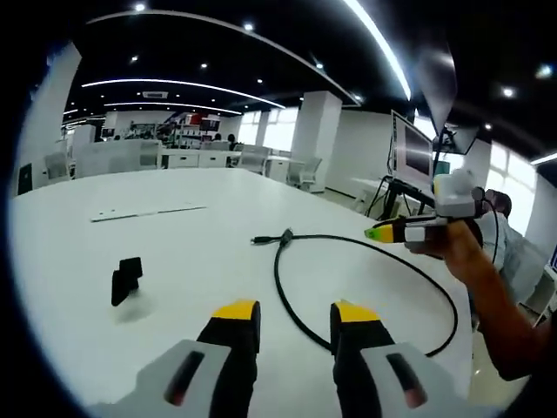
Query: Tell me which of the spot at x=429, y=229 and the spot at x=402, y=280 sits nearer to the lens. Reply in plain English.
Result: Pretty sure it's the spot at x=429, y=229.
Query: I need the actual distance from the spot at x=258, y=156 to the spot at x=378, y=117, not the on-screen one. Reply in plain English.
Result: I get 144.0 inches.
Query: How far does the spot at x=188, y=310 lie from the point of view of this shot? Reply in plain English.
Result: That's 5.7 inches.
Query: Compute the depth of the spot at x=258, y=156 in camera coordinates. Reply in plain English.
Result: About 102.1 inches from the camera.
